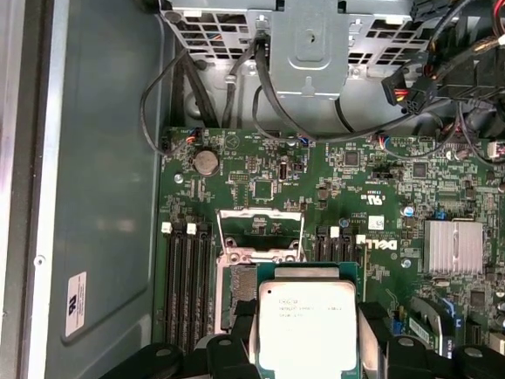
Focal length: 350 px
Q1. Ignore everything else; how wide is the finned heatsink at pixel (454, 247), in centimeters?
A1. 4.6 cm

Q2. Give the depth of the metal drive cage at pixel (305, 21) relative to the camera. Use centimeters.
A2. 21.6 cm

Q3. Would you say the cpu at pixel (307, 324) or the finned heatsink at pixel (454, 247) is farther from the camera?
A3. the finned heatsink

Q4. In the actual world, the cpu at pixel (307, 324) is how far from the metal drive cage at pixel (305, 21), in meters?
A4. 0.174 m

